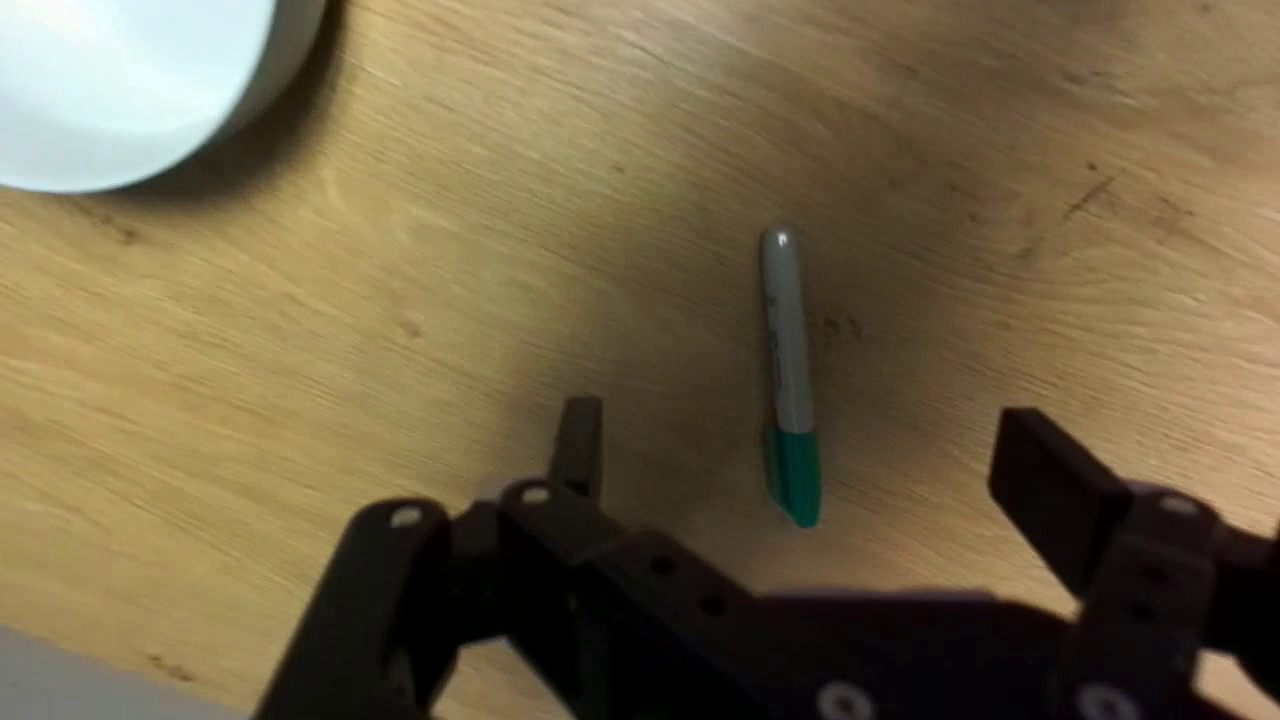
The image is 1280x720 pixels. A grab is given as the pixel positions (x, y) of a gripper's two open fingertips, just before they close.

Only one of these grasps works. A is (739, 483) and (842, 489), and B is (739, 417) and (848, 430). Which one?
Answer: B

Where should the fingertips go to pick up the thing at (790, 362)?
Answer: [[748, 389], [834, 381]]

